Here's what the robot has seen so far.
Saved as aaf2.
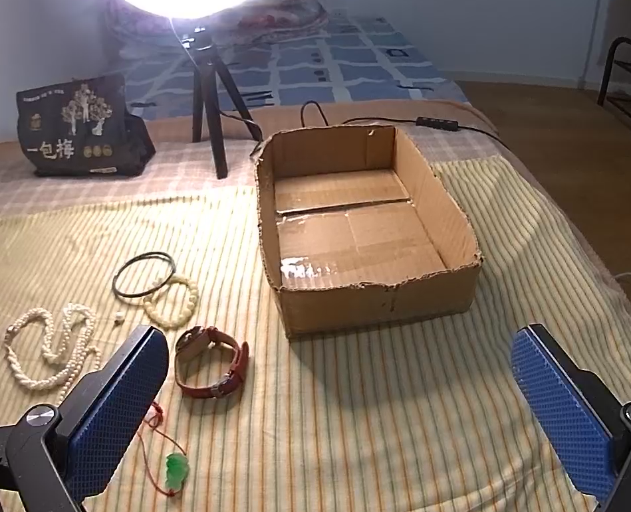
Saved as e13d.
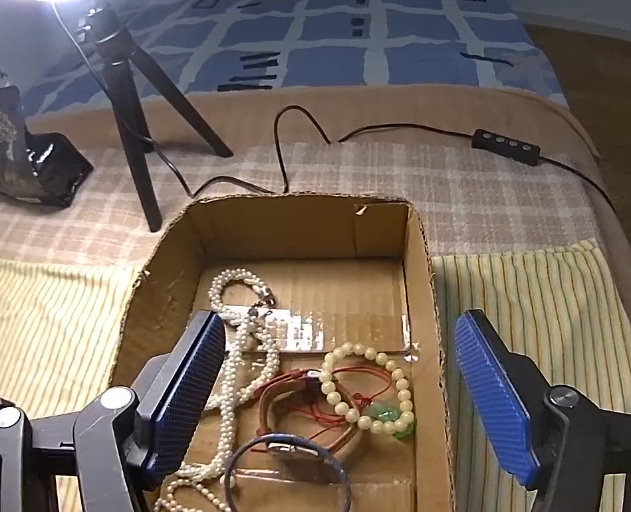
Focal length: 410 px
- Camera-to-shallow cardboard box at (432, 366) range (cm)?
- 20.5 cm
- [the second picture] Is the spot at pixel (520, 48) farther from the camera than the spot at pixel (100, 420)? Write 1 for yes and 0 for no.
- 1
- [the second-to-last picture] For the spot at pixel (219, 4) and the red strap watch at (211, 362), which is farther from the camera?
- The spot at pixel (219, 4)
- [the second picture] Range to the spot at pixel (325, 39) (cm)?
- 58.1 cm
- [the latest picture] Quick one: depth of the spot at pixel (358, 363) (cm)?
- 25.6 cm
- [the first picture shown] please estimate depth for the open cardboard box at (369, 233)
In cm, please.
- 42.2 cm
